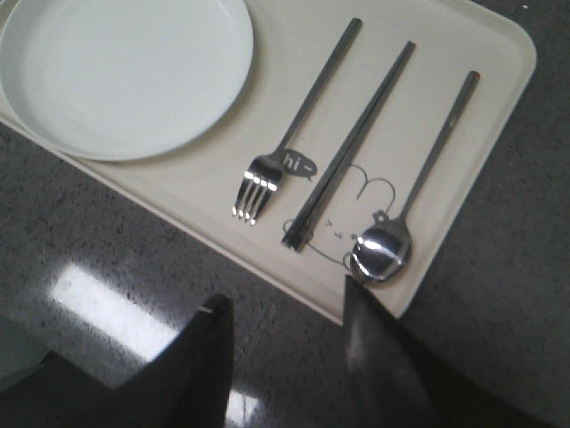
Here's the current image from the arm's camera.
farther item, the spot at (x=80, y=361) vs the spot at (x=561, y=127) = The spot at (x=561, y=127).
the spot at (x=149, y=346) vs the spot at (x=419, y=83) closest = The spot at (x=149, y=346).
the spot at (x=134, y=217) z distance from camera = 30.9 cm.
